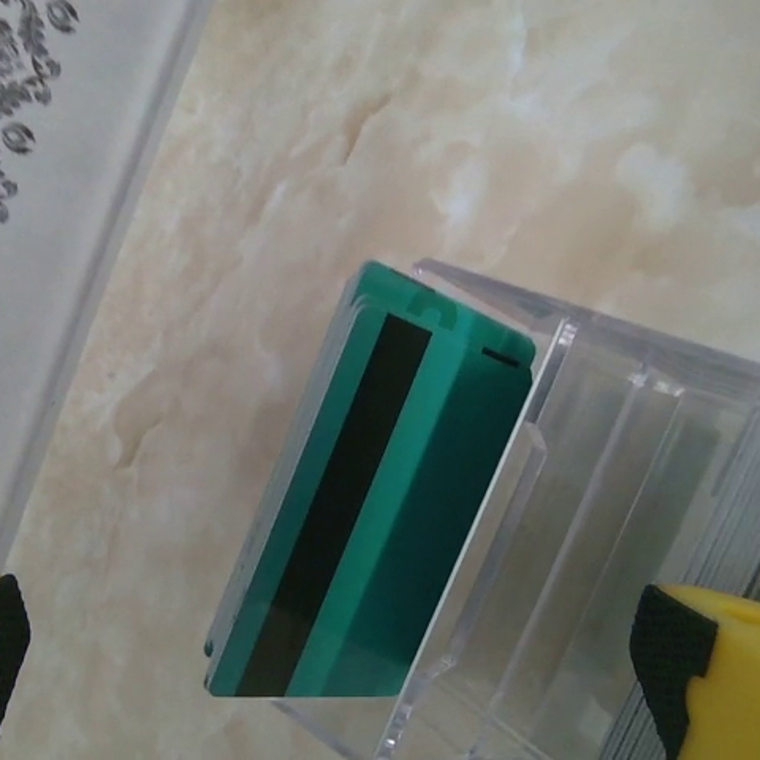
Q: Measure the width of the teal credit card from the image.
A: approximately 1.8 inches
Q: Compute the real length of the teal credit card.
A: approximately 3.6 inches
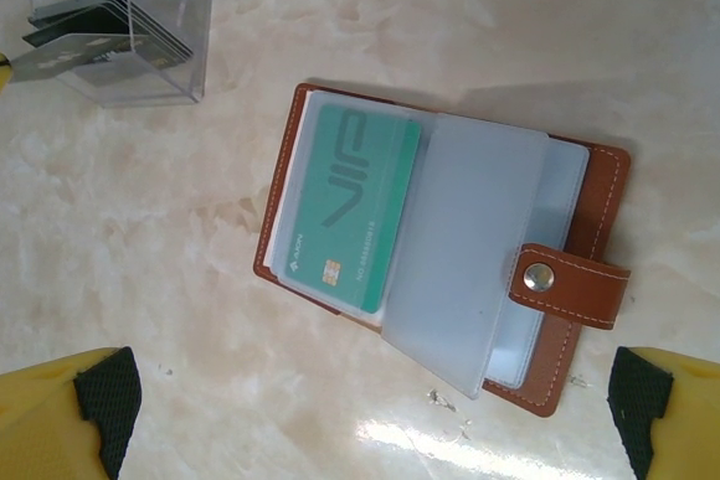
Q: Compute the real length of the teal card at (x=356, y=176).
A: approximately 3.4 inches
